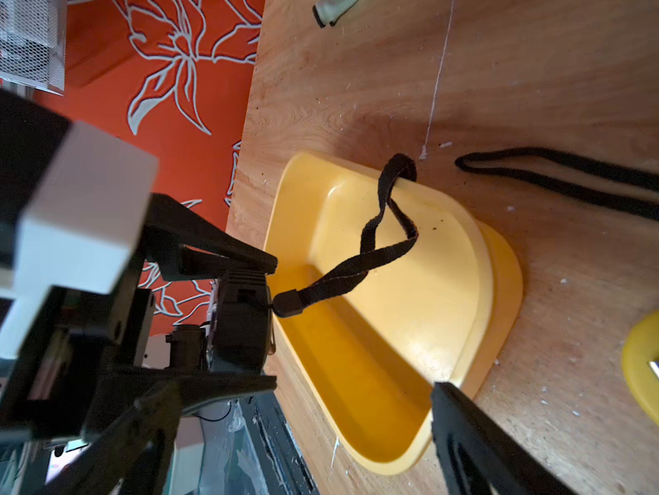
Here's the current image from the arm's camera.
[request] Looking at this photo, what's the depth of point 505,158, in cm?
[reply] Around 18.7 cm.
[request] Tell me the distance between point 632,297 and point 405,287. Use cm.
[reply] I get 12.5 cm.
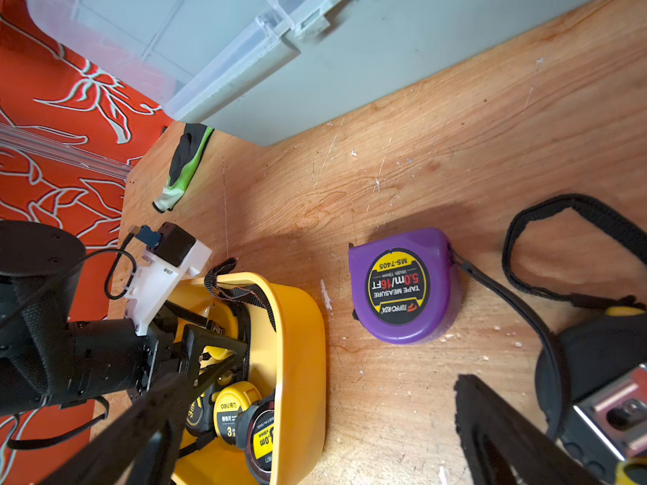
[request] Looking at this photo, what's the depth of point 275,431, in cm?
[reply] Around 17.1 cm.
[request] Tell me the distance between point 611,64 and point 275,431. Use cm.
[reply] I get 27.6 cm.
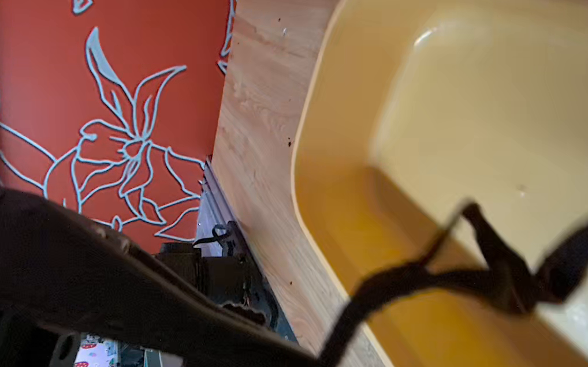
[request] Looking at this photo, what's the depth of point 407,85, in cm?
[reply] Around 29.4 cm.
[request] Tell me the distance between point 249,169 and point 407,85. Use cm.
[reply] I get 31.5 cm.
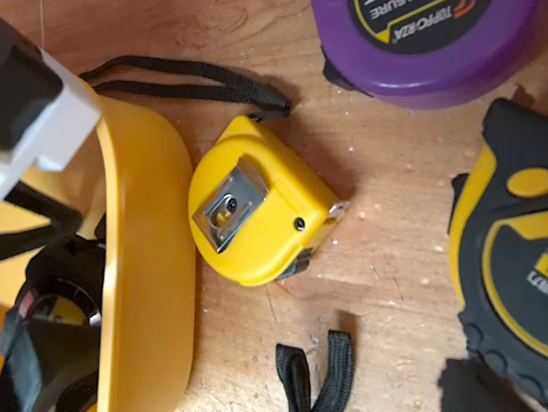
[request] Looking at this photo, what's the depth of point 60,74, in cm?
[reply] Around 15.9 cm.
[request] Tell me the distance between point 282,176 and point 233,179. Use cm.
[reply] I get 2.1 cm.
